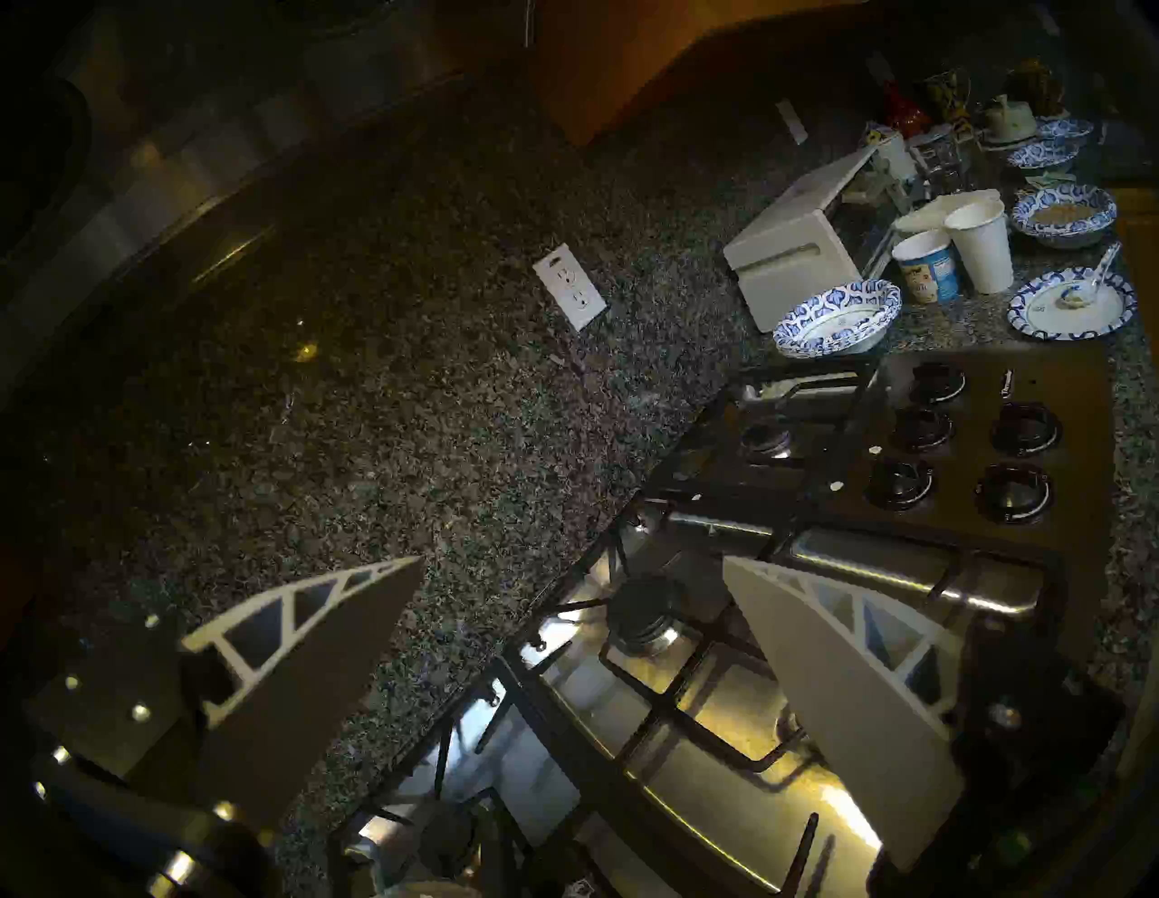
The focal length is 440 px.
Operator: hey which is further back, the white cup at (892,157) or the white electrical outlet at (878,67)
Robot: the white electrical outlet
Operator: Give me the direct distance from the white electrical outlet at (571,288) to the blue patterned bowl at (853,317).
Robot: roughly 42.6 cm
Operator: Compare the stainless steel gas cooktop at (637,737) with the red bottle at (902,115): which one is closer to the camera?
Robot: the stainless steel gas cooktop
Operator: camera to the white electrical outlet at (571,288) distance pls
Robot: roughly 63.7 cm
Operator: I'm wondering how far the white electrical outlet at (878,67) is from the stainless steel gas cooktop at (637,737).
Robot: roughly 183.6 cm
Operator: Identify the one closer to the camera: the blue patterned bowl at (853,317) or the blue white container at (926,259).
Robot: the blue white container
